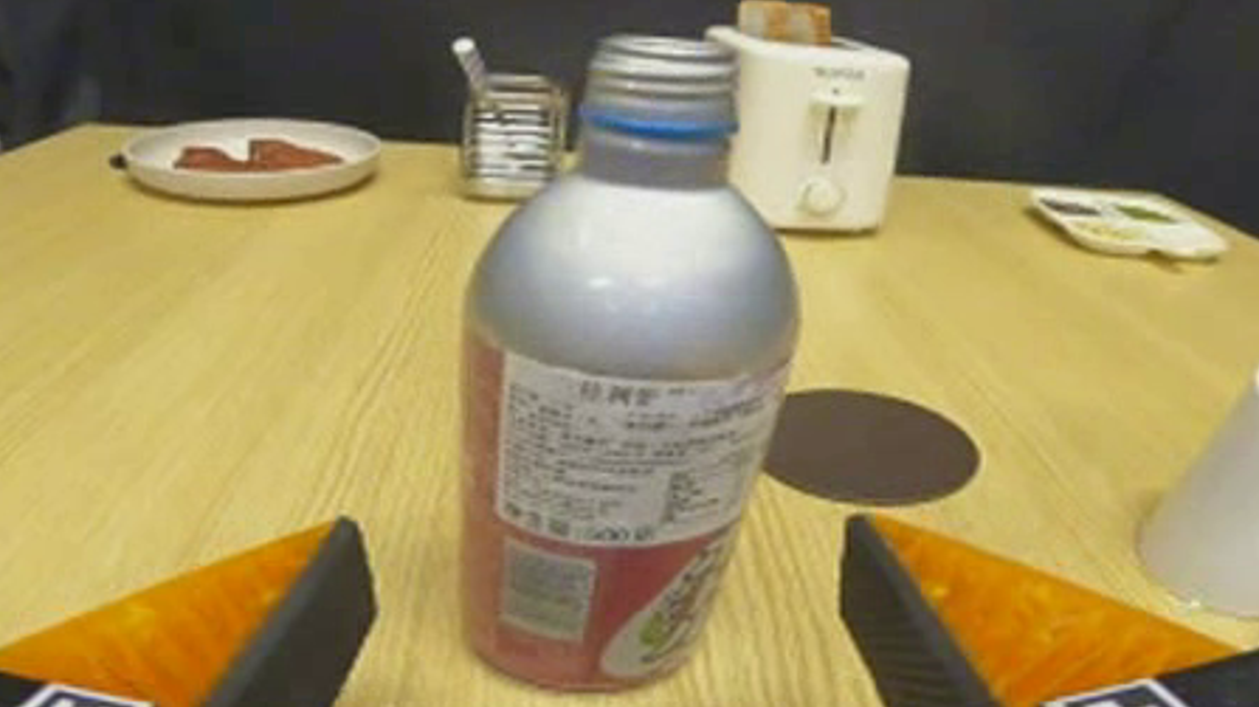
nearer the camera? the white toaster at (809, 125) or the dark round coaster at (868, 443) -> The dark round coaster
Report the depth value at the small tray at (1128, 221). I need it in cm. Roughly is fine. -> 65 centimetres
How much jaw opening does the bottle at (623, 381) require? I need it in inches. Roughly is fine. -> 2 inches
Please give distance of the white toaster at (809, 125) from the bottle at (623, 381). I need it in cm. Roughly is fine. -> 45 centimetres
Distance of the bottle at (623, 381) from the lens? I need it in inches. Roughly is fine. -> 6 inches
